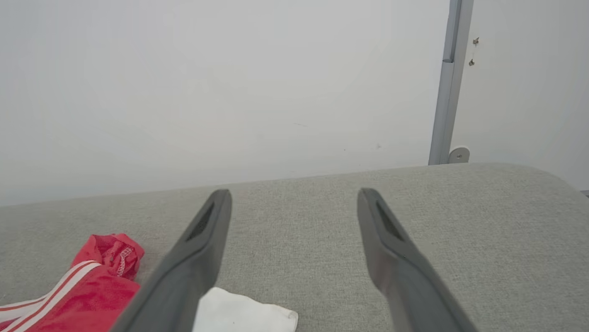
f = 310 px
From where this photo was taken, how far away is the garment seen at column 41, row 320? In millimetres, please. Reply in plain English.
In this image, the depth of the garment seen at column 41, row 320 is roughly 247mm.
Which of the white wall seen at column 169, row 43 and pixel column 177, row 159 is at the greater distance from the camera? Reply in plain English.
Of the white wall seen at column 169, row 43 and pixel column 177, row 159, the camera is farther from pixel column 177, row 159.
How far is pixel column 360, row 161 away from the garment seen at column 41, row 320? In millimetres, please. Reply in plain English.
The 3D distance between pixel column 360, row 161 and the garment seen at column 41, row 320 comes to 518mm.
What's the distance from my viewpoint to pixel column 588, row 279? In millimetres, please. Reply in plain English.
The z-distance from the camera to pixel column 588, row 279 is 278mm.
What's the distance to pixel column 480, row 16 from the camera position? In millimetres, please. Reply in plain English.
Measured from the camera, pixel column 480, row 16 is 540mm away.
how far apart pixel column 588, row 279 and the white wall seen at column 169, row 43
In millimetres, please. Reply in plain English.
Taking depth into account, pixel column 588, row 279 and the white wall seen at column 169, row 43 are 586mm apart.
Give me the range from the camera to pixel column 360, row 161. In millimetres, please. Reply in plain English.
The picture puts pixel column 360, row 161 at a depth of 623mm.
